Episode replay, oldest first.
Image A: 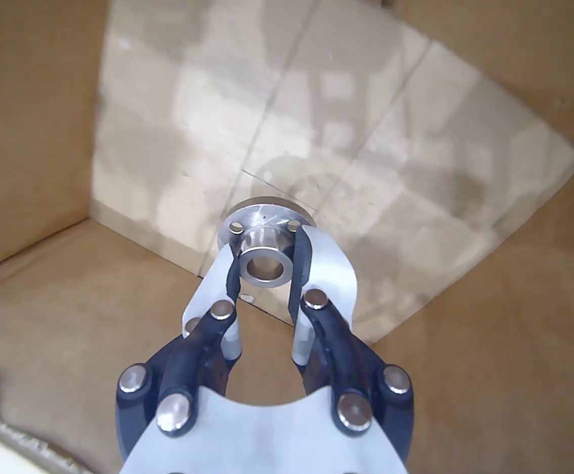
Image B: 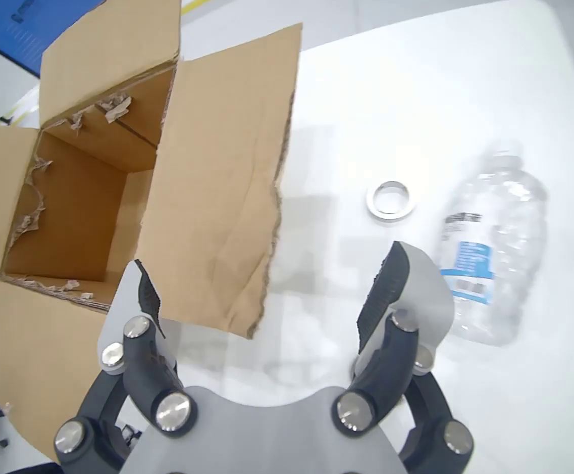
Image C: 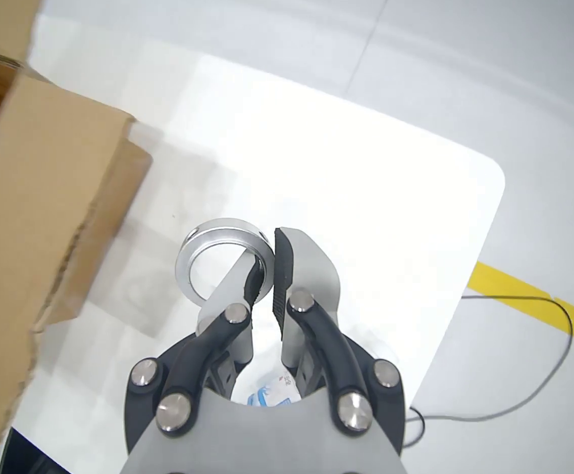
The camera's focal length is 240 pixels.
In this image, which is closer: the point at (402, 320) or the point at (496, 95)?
point at (402, 320)
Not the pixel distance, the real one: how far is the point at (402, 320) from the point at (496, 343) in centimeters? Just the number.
72.3
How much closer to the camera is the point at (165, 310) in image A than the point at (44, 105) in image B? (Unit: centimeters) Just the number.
13.4
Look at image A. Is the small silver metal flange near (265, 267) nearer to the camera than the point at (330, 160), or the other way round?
small silver metal flange near (265, 267)
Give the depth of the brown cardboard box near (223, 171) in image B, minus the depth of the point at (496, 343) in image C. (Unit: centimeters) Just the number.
-54.9
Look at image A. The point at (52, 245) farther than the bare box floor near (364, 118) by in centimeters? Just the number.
3.1
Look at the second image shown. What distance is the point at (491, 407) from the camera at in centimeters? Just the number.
20.8
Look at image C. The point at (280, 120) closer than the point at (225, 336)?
no
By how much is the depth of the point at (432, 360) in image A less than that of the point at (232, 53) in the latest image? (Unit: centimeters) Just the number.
77.6
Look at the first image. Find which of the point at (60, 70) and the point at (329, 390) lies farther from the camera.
point at (60, 70)
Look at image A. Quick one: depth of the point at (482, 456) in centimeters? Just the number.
10.6
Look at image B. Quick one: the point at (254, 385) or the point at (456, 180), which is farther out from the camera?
point at (254, 385)
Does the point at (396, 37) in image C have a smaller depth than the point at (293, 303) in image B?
no
